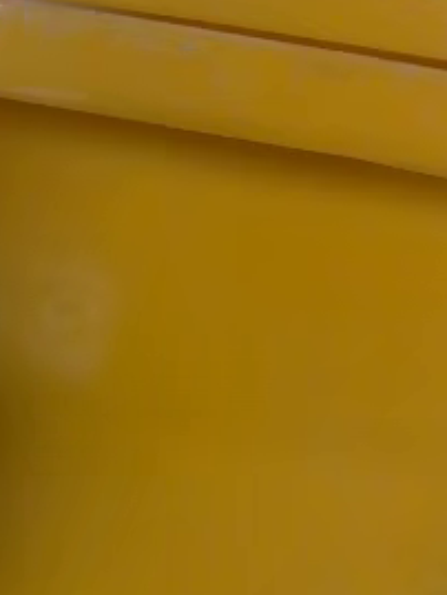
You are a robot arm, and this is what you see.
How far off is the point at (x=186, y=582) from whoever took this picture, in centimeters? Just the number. 23.4
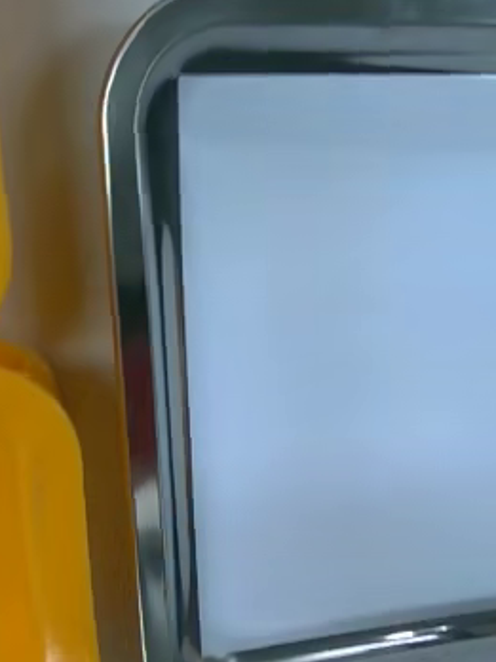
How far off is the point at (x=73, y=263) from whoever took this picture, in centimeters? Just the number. 24.7
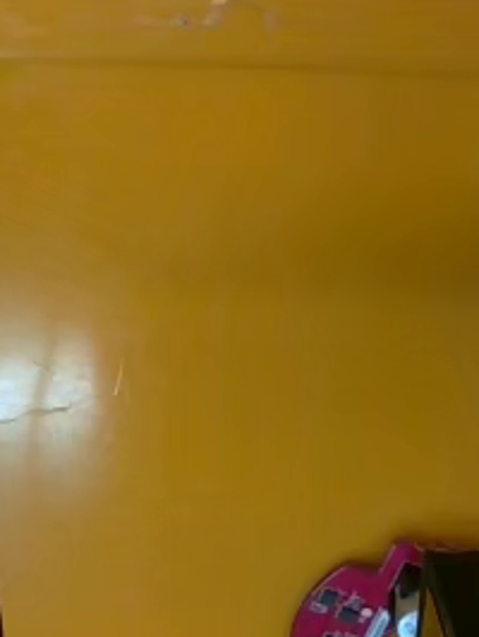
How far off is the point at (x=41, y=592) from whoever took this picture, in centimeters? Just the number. 32.0
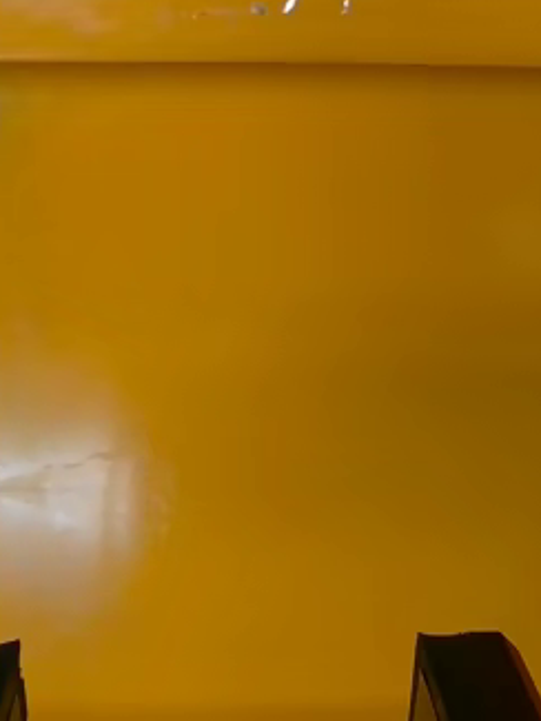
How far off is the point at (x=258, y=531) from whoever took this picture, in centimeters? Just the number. 27.8
